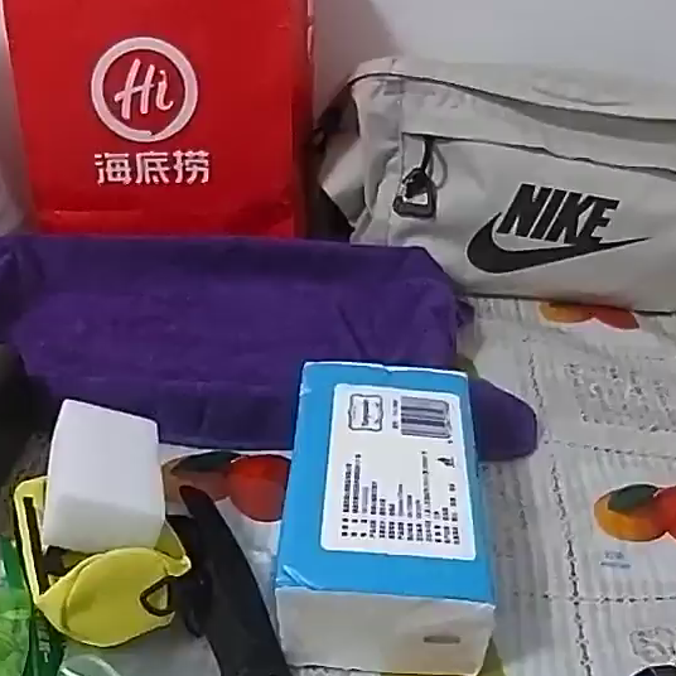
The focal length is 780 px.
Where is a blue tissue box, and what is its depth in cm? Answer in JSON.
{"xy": [386, 579], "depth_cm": 30.0}
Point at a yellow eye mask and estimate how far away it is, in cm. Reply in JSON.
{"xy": [114, 597], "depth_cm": 31.7}
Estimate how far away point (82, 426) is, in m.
0.361
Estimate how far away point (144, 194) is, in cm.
59.8
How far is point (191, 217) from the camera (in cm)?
60.6
